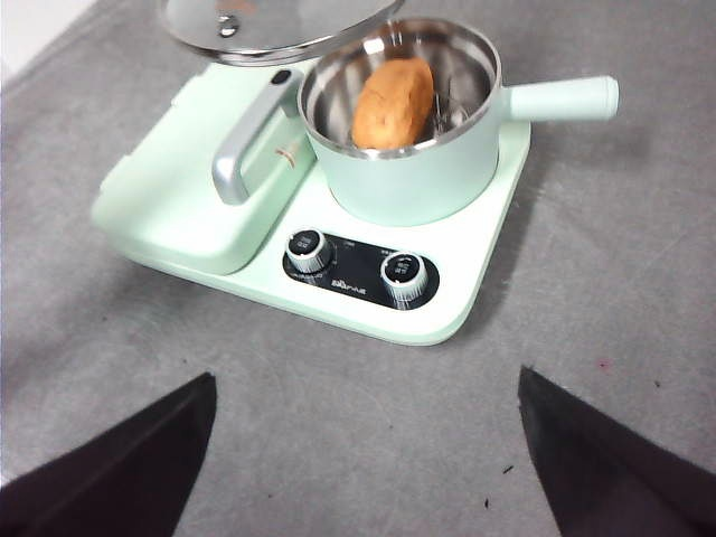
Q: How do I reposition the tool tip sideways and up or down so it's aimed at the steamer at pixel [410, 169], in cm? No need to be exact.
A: right: 3 cm, up: 1 cm
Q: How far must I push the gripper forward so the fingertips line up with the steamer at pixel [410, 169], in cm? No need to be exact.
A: 26 cm
